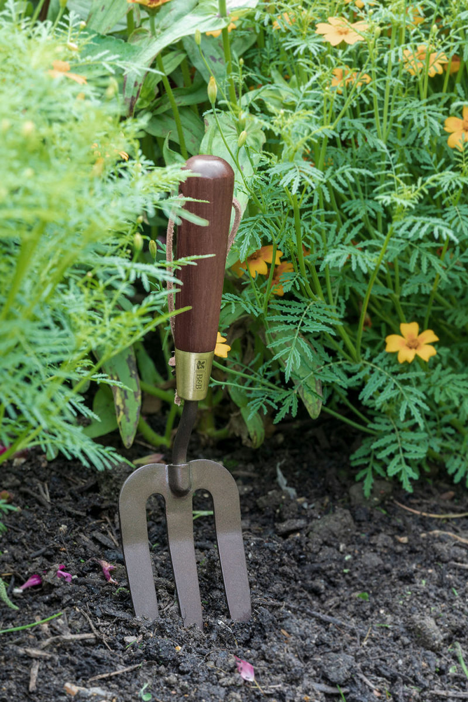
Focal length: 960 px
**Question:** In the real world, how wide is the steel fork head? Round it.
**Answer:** Roughly 3 inches.

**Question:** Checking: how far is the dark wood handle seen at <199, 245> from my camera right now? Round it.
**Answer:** It's roughly 21 inches from the lens.

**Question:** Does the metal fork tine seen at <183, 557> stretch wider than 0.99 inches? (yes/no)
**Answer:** No

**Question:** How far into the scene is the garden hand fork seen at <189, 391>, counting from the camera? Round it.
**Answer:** 23 inches, roughly.

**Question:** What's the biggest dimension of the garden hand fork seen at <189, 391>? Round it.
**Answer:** I make the garden hand fork seen at <189, 391> about 11 inches.

